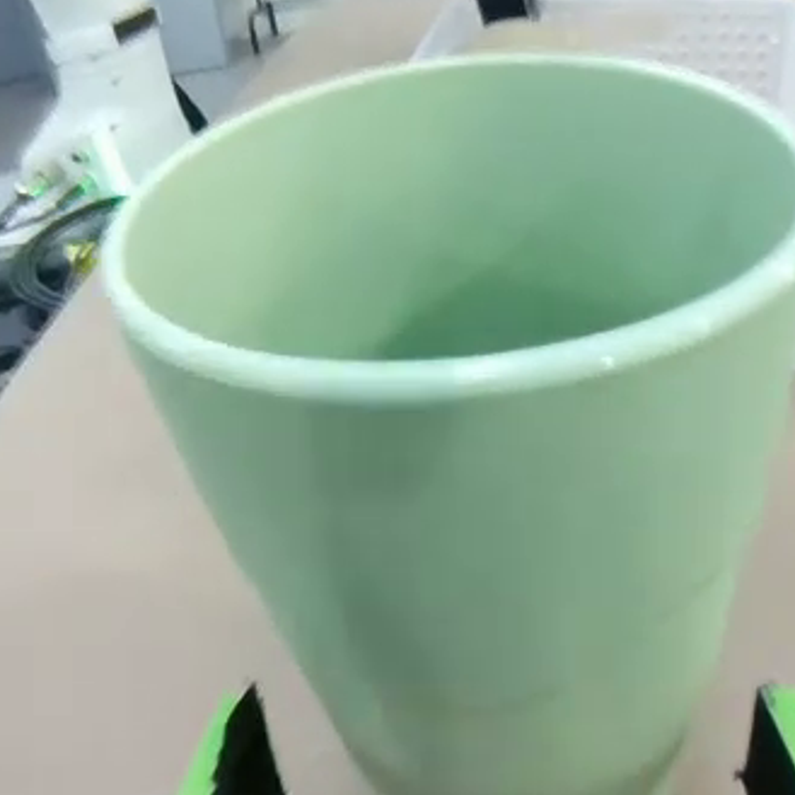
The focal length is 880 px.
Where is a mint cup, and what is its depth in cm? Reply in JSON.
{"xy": [474, 484], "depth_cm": 7.8}
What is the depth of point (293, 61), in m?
0.67
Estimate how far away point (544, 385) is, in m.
0.07
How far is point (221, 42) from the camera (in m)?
3.31
